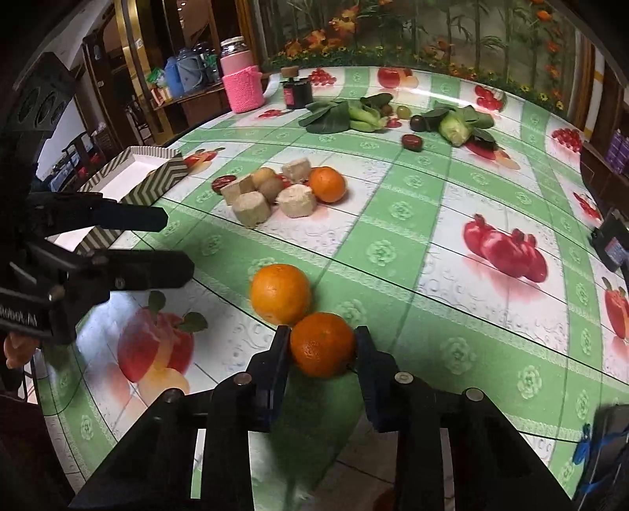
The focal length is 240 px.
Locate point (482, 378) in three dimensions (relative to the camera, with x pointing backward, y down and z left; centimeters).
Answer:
(-10.5, 6.1, -9.1)

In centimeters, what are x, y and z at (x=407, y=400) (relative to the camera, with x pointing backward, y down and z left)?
(-6.5, 4.1, -2.7)

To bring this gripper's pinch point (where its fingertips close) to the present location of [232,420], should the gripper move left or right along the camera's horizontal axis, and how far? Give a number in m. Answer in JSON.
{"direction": "left", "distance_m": 0.026}

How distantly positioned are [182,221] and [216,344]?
14.3 cm

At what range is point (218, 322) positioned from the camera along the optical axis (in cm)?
14.2

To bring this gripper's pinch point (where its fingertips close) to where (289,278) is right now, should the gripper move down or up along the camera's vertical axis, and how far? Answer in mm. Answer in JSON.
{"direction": "up", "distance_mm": 33}

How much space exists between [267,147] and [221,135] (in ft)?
0.499

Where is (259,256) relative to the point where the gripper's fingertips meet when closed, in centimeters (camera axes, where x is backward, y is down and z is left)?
(-4.2, -4.7, 4.6)

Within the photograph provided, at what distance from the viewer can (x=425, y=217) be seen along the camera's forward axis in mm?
180

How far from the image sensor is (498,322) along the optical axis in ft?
0.401

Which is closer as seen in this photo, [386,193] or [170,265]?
[170,265]

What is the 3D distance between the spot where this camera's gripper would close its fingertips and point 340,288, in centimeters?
3.5

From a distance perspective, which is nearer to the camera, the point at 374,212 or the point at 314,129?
the point at 374,212

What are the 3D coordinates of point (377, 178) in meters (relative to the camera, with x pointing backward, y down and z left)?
(-0.215, -0.088, -0.054)

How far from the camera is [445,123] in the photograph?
252 mm

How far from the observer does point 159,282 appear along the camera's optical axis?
0.305ft

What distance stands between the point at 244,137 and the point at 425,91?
1.196ft

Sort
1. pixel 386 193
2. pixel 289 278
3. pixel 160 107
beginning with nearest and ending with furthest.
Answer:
pixel 289 278 → pixel 386 193 → pixel 160 107

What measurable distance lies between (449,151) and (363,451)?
319mm

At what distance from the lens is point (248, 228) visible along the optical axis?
191 millimetres

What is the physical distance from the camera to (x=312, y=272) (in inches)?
6.25

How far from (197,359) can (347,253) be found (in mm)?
121

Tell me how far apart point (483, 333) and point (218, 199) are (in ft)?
0.835

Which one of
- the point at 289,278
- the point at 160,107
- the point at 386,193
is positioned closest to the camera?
the point at 289,278

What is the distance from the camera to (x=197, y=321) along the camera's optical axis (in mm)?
142

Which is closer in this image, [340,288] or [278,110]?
[340,288]

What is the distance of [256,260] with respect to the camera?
17.0cm
